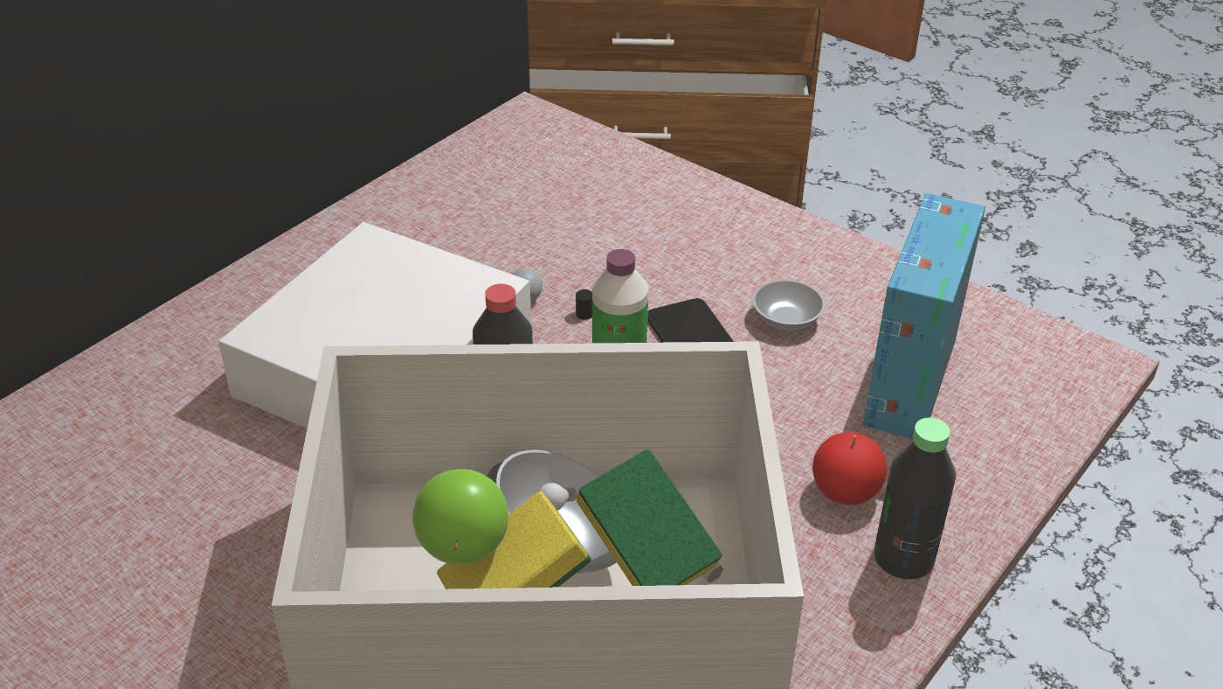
Looking through the camera, the cylinder at [583, 304] is about 1.54 m away.
From the viewpoint of this photo, the spot at [1040, 280] is 2.77 m away.
The depth of the spot at [1064, 233] exceeds that of the box at [922, 314] by 1.59 m.
